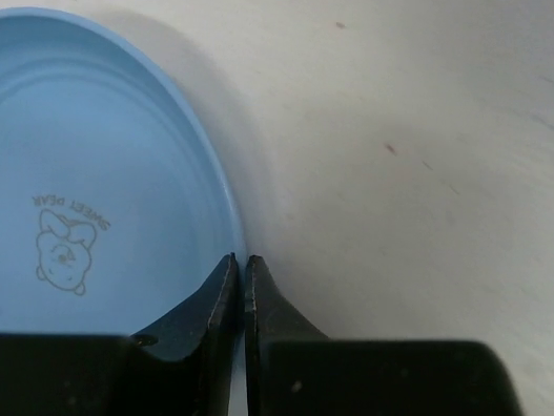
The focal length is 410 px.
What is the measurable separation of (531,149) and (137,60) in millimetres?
141

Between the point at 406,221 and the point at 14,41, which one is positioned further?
the point at 14,41

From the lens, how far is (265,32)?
0.532 ft

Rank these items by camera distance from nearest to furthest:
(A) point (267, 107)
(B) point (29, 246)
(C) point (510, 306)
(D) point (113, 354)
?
(D) point (113, 354), (C) point (510, 306), (A) point (267, 107), (B) point (29, 246)

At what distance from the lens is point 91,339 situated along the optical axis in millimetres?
34

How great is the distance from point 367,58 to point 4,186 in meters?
0.170

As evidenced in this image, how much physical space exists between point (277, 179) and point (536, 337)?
0.098 meters

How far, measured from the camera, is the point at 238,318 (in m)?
0.091

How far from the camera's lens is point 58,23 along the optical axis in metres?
0.169

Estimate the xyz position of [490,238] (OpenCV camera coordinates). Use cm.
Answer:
(6.5, 0.9, 12.6)

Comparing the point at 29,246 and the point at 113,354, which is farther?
the point at 29,246

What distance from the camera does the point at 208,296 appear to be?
10.2 cm

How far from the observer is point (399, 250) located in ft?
0.452

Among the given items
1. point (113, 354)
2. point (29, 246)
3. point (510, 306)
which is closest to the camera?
point (113, 354)

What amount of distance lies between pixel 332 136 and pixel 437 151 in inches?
1.42

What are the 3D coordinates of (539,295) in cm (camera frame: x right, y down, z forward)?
(7.6, 2.5, 12.0)

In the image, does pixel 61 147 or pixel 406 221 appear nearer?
pixel 406 221

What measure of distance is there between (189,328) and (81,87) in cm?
13.6

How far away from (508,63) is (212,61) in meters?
0.108

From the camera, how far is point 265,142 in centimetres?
16.1

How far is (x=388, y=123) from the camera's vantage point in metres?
0.141

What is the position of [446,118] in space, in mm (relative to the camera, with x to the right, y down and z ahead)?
(53, -28, 133)

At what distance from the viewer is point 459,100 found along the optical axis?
13.1 cm
